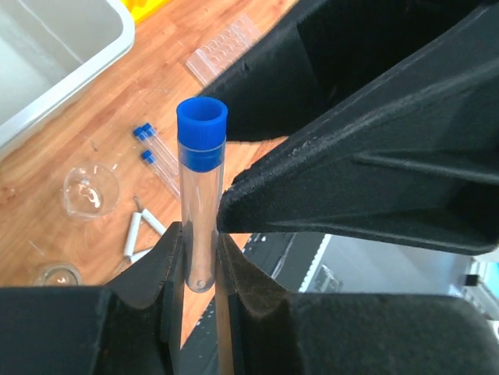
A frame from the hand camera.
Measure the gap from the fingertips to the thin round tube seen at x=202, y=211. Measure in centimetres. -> 5.0 cm
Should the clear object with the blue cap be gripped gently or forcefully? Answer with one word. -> Gently
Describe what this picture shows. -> A black gripper holds a clear tube with a blue cap above a wooden table with more tubes, clear round containers and a white bin on it.
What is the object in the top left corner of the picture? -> A white plastic bin
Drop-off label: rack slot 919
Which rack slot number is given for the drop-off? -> The drop-off is rack slot 919.
